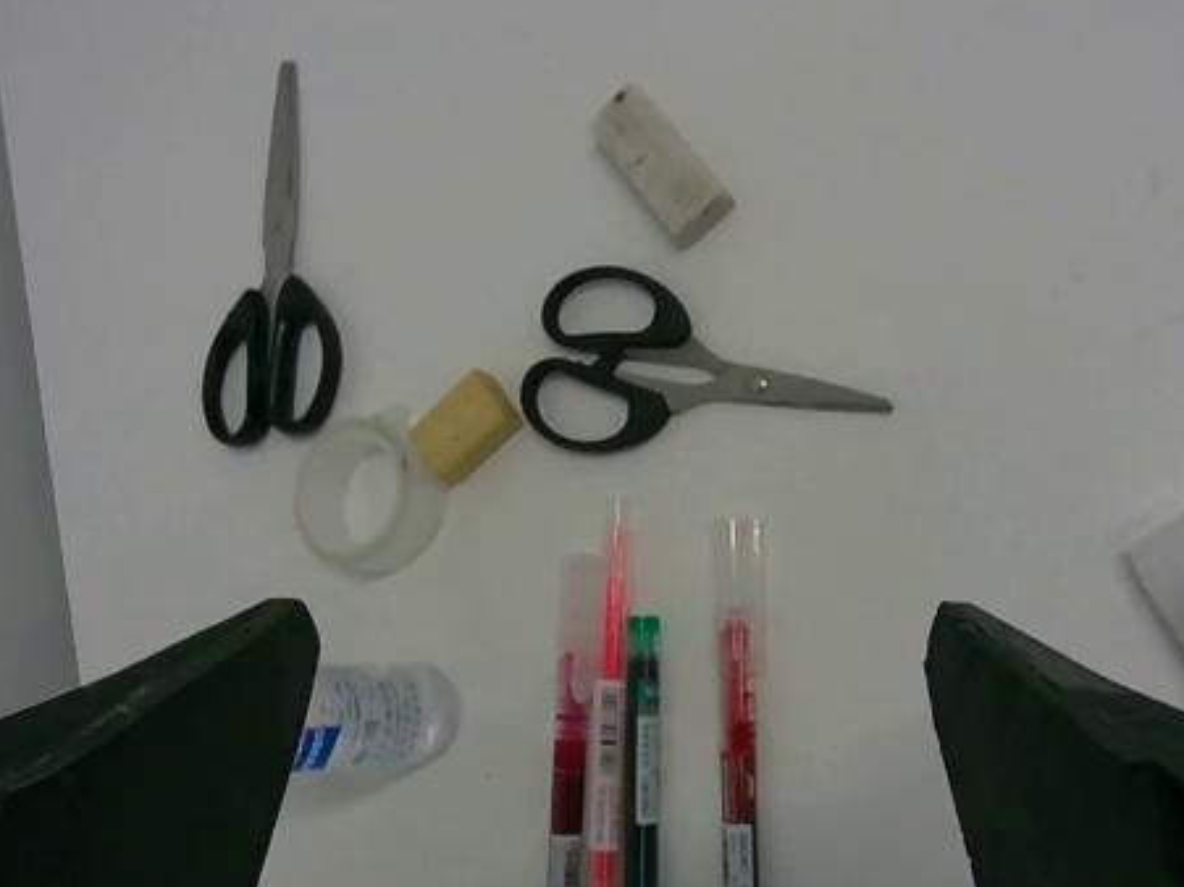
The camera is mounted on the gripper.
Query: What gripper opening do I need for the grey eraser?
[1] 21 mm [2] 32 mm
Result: 1
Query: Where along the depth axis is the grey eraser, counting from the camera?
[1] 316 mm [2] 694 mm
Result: 1
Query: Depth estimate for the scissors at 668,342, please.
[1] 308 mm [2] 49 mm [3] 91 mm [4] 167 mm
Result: 1
